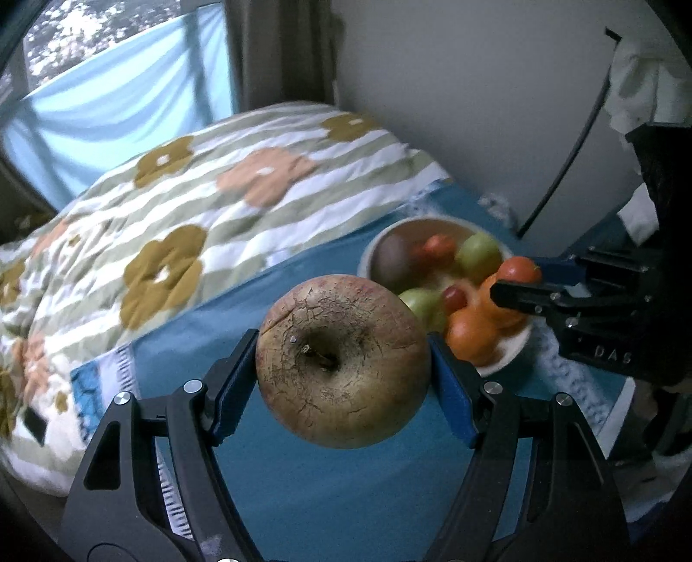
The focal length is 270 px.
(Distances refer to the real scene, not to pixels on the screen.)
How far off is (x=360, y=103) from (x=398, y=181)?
71.3cm

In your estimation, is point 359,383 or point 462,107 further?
point 462,107

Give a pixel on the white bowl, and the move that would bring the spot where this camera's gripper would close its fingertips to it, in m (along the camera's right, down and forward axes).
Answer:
(504, 359), offset (0.153, 0.056, 0.079)

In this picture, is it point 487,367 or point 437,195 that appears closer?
point 487,367

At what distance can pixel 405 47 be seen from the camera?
2.450 feet

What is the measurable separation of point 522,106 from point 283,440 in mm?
926

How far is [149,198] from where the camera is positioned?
0.667m

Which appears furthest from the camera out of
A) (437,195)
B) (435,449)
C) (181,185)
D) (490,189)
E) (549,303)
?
(490,189)

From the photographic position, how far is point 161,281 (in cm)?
50.2

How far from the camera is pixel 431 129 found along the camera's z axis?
0.898 m

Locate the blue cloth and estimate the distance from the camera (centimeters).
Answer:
[312, 484], 16.8 centimeters

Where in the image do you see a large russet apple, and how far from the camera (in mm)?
(342,361), 85 mm

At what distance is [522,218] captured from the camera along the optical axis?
0.755 meters

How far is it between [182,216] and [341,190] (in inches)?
17.04

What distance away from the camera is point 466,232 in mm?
309

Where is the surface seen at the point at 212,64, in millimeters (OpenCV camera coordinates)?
(-661, -1003, 923)

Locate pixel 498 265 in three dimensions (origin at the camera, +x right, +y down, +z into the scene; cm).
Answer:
(17.2, 0.0, 26.1)

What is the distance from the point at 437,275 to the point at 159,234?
0.654 m

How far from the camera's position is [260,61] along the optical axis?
3.061 ft

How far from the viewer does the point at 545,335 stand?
25.3 cm
